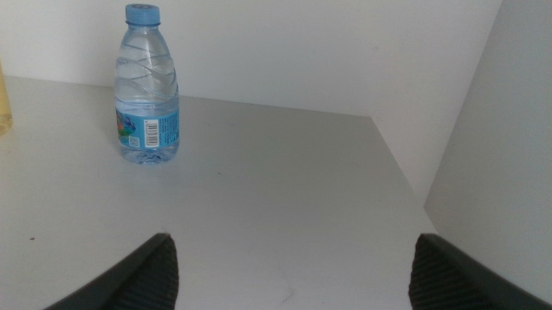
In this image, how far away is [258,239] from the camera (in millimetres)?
356

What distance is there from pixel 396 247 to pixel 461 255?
0.285m

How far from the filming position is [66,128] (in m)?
0.500

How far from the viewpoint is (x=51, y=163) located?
0.423 metres

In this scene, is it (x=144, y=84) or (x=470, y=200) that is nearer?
(x=144, y=84)

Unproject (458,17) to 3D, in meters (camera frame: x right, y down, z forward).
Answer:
(0.276, -0.207, 0.598)

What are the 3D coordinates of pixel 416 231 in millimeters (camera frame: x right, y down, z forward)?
(142, 77, 398)

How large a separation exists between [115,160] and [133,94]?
87 millimetres

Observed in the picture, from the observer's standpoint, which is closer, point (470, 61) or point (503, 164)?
point (503, 164)

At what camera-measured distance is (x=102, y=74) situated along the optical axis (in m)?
0.614

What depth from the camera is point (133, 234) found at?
1.114ft

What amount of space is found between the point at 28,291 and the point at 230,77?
1.414 feet

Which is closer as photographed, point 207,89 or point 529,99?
point 529,99

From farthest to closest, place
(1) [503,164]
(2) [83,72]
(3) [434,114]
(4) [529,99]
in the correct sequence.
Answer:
(3) [434,114] > (2) [83,72] > (1) [503,164] > (4) [529,99]

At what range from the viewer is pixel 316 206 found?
41.5 centimetres

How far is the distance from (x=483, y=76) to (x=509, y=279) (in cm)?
30.2

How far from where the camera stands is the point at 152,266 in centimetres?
9.7

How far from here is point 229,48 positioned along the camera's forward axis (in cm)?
60.4

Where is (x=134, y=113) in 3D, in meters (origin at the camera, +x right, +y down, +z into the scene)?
(-0.149, -0.044, 0.411)

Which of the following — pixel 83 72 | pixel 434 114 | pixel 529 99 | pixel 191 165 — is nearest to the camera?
pixel 191 165

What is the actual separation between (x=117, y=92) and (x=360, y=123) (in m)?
0.385

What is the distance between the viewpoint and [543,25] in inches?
19.55

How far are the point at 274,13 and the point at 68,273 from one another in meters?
0.443
